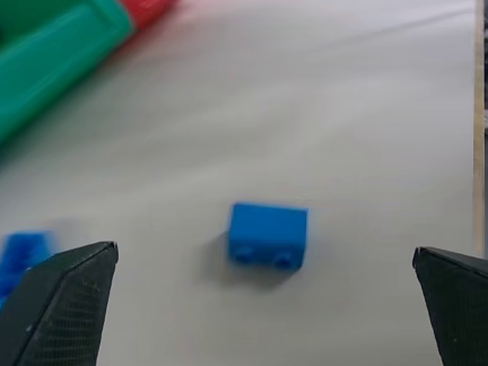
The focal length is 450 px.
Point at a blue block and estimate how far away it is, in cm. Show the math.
Position in the image: (267, 235)
Endpoints: (227, 232), (306, 240)
Size in pixels = √((306 − 227)² + (240 − 232)²) = 79 px
Actual size ≈ 3.1 cm
Depth = focal length × actual size / size in pixels = 450 × 3.1 / 79 = 17.7 cm
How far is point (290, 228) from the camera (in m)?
0.177
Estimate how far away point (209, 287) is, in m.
0.178
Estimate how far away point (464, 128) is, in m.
0.243
